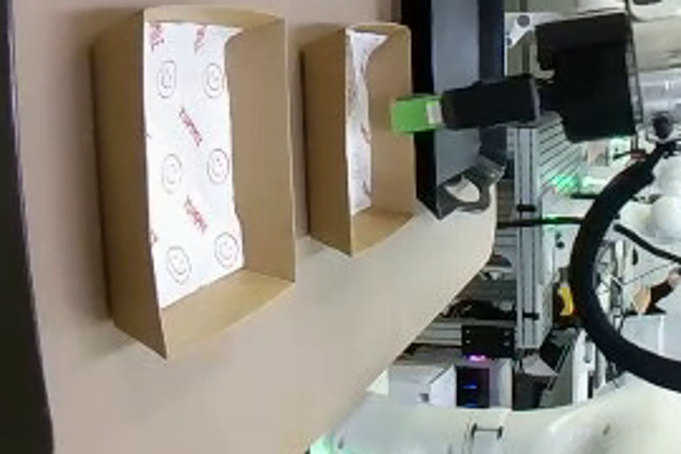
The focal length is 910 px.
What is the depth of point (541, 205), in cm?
245.6
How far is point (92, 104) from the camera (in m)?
0.37
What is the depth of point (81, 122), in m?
0.36
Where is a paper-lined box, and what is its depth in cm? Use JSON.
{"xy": [142, 261], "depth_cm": 36.2}
